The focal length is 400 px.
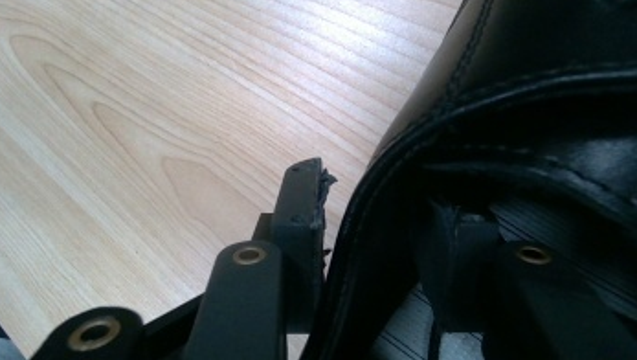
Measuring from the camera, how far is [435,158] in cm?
7.3

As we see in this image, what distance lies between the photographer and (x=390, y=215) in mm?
83

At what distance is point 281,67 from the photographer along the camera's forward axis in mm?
180

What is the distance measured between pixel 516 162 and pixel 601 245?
0.068 m

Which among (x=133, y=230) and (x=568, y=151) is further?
(x=133, y=230)

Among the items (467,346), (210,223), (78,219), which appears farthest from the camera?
(78,219)

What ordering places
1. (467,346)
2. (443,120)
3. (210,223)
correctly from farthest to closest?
(210,223), (467,346), (443,120)

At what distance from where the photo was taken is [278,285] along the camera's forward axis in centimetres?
6.6

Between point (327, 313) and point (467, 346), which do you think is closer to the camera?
point (327, 313)

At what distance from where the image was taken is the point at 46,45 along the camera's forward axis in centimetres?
23.8

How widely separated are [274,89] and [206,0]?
0.210 ft

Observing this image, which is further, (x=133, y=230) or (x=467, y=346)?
(x=133, y=230)

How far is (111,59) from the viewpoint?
21.8 cm

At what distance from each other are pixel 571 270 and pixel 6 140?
0.946 ft

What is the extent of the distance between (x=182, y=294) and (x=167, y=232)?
3.0 centimetres

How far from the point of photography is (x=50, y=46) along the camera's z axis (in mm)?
237

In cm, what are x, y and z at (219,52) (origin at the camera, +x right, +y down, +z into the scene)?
(-4.8, -6.2, 19.3)

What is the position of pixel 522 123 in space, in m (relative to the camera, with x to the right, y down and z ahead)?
(0.035, -0.010, 0.067)

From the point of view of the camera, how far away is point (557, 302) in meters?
0.059

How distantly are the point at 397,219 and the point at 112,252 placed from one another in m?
0.167

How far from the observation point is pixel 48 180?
224 millimetres

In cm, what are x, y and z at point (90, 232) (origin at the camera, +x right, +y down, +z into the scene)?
(-11.6, 2.7, 20.8)

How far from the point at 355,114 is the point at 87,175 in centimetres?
14.7
